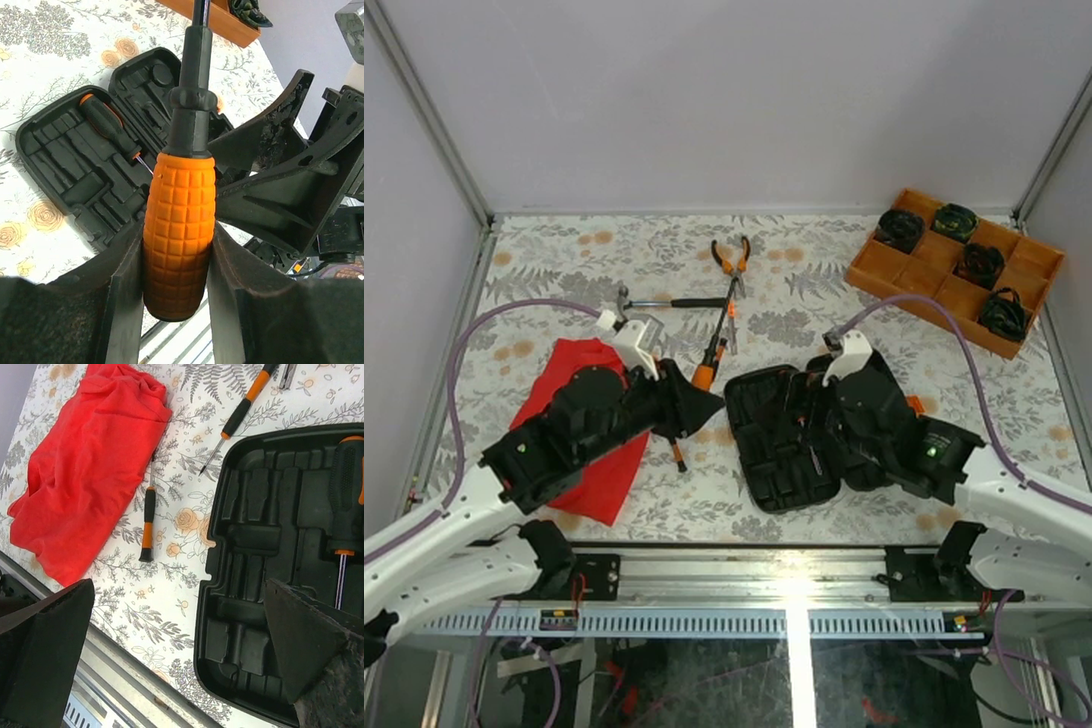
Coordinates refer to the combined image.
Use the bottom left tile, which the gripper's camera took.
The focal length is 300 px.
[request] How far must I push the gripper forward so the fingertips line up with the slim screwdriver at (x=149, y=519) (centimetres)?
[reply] 18.3
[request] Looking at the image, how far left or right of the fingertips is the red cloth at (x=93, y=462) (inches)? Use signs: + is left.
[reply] 4.7
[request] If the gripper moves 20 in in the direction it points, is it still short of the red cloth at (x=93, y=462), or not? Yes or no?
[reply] no
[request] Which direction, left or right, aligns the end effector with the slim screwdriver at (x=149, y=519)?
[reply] left
